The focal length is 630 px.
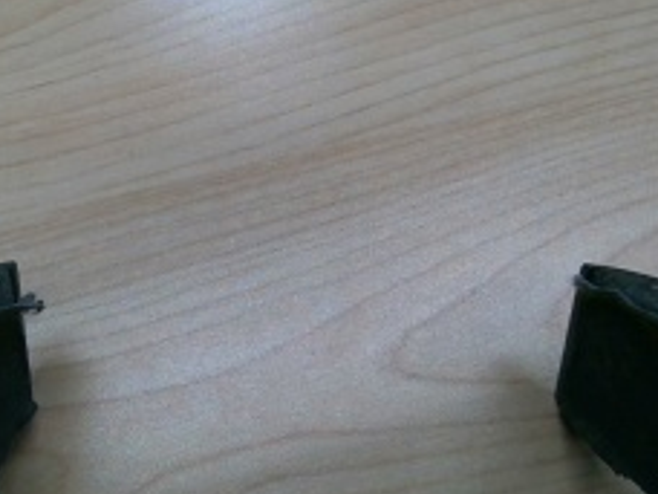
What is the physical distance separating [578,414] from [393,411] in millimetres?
27

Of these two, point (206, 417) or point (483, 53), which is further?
point (483, 53)

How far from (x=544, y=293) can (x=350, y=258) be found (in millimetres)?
34

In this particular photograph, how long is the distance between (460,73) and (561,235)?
0.136 ft

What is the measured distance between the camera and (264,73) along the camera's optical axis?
0.134m

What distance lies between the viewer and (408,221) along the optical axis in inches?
4.72

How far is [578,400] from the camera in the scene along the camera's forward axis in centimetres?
9.8

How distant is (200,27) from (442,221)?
0.225 ft

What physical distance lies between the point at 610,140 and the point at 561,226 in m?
0.025

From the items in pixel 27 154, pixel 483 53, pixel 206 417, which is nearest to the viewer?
pixel 206 417

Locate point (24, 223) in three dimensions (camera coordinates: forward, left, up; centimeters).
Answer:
(11.0, 5.7, 0.5)

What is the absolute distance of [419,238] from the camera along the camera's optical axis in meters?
0.118

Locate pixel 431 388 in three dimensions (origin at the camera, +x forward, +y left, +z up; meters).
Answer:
(0.104, -0.016, -0.023)

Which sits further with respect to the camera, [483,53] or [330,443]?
[483,53]

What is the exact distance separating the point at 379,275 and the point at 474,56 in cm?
5.8

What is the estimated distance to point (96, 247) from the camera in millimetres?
110

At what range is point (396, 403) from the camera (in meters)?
0.102

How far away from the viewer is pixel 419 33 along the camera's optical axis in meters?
0.144

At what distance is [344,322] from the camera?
0.355ft

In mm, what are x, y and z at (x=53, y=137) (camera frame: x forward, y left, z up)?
(120, 55, 22)

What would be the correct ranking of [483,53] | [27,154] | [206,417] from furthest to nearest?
1. [483,53]
2. [27,154]
3. [206,417]

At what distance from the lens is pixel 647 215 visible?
0.126 metres

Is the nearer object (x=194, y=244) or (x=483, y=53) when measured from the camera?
(x=194, y=244)
